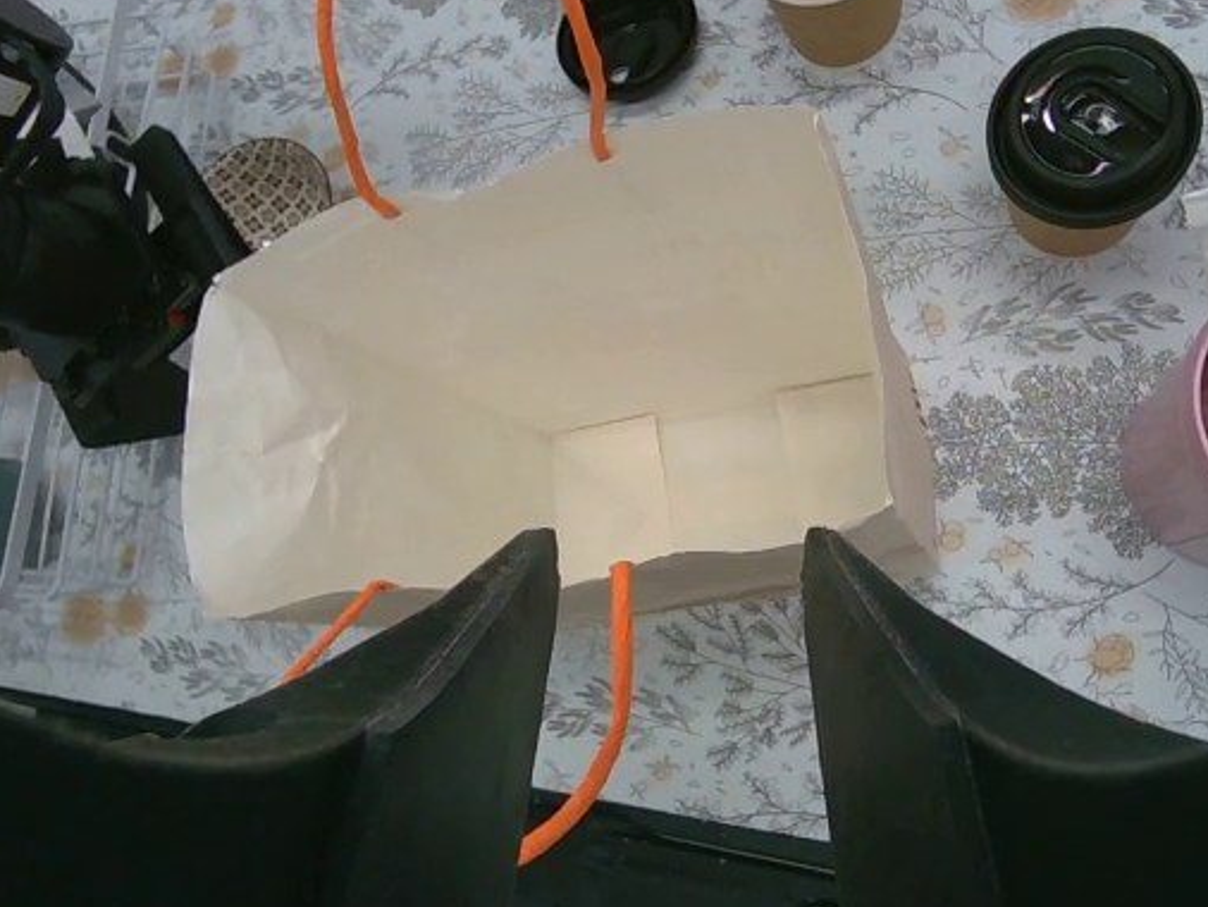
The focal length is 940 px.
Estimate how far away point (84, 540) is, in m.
0.649
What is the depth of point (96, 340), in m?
0.394
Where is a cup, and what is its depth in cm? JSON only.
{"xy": [1180, 490], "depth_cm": 36.8}
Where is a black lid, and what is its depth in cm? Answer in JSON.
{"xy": [1096, 120], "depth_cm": 39.9}
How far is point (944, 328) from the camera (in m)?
0.505
